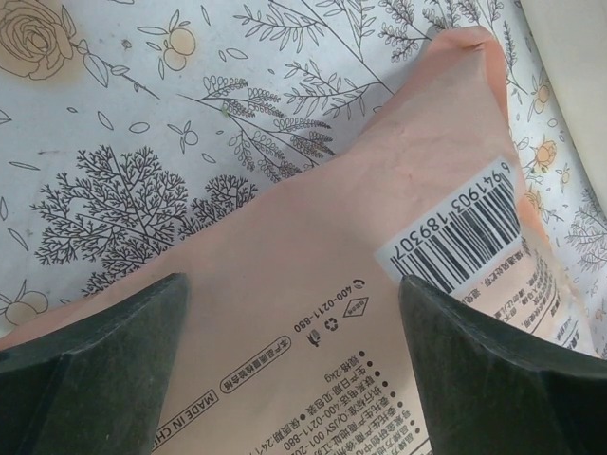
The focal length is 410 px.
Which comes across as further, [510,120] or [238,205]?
[510,120]

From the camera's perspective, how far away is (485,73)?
0.190m

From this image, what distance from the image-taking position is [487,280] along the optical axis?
0.548 ft

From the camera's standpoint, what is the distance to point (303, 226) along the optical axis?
157 millimetres

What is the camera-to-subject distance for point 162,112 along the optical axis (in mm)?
159

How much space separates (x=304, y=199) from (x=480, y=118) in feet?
0.286

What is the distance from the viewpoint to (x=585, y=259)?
312 mm

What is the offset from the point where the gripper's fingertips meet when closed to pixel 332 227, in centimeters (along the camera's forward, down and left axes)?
(0.8, -2.0, -1.4)

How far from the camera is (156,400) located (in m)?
0.118

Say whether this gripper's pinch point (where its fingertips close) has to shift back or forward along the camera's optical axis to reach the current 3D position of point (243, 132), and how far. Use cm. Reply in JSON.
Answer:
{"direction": "forward", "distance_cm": 2.6}

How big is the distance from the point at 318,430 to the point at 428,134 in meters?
0.124

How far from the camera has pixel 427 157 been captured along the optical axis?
6.64 inches

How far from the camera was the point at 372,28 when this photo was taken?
19.3 centimetres

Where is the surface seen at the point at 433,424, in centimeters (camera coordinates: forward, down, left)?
(11.4, 5.6, -3.7)

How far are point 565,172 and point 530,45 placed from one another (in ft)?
0.304

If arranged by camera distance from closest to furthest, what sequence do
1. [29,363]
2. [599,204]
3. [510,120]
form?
[29,363] < [510,120] < [599,204]

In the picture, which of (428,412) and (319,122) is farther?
(319,122)

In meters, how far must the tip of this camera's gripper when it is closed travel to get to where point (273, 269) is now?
0.010

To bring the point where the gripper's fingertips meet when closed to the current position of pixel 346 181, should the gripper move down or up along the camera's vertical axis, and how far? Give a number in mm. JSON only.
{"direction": "up", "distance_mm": 38}

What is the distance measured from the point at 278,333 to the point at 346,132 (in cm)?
10.3

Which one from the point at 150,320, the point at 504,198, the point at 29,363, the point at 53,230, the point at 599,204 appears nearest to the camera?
the point at 29,363

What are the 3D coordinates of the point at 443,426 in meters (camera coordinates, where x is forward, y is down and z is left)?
(0.106, 0.052, -0.037)

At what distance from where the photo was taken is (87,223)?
0.508 feet

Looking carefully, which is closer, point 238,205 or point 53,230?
point 53,230

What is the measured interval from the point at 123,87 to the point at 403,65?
132mm

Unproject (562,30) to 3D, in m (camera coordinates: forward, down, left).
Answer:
(0.210, -0.102, -0.134)

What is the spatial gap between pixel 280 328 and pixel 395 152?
0.083 m
